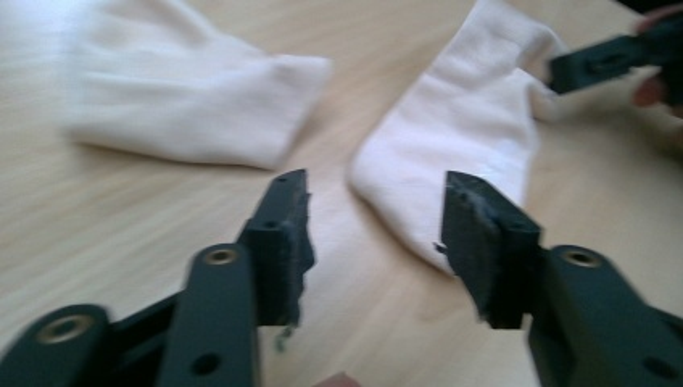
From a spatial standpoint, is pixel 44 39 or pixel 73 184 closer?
pixel 73 184

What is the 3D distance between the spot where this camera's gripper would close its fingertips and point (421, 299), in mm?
51

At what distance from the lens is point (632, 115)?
0.268 meters

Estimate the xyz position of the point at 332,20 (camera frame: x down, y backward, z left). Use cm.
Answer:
(-12.2, -24.6, 0.6)

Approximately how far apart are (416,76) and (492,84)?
0.158 feet

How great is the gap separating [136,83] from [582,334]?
0.159m

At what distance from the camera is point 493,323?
8.0 centimetres

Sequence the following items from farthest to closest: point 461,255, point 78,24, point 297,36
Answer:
point 297,36 > point 78,24 > point 461,255

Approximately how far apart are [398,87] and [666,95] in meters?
0.165

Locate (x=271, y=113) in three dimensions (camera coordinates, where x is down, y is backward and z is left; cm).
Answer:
(-3.6, -15.8, 3.2)

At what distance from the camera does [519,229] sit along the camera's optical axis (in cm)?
7.3

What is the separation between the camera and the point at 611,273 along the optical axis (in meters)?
0.064

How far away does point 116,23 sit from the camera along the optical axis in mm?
177

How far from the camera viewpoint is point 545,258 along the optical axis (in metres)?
0.070

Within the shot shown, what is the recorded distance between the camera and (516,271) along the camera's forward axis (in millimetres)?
75

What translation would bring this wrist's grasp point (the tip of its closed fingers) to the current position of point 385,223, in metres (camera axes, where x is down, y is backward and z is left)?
(0.006, -0.046, -0.010)

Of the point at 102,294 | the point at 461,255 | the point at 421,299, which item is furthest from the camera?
the point at 421,299

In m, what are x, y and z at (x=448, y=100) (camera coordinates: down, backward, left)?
(-0.056, -0.211, -0.065)

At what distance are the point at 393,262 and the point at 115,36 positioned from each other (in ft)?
0.579

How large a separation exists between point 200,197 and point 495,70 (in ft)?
0.645

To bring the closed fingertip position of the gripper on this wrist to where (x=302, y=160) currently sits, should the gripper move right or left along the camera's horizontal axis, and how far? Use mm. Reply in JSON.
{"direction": "left", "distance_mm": 29}

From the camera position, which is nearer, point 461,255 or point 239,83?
point 461,255

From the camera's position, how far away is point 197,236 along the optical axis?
0.136 m

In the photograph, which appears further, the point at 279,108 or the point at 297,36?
the point at 297,36

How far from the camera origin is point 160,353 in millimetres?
64

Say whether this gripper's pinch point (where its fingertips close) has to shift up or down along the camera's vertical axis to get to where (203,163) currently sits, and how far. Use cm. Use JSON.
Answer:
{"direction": "up", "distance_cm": 2.1}
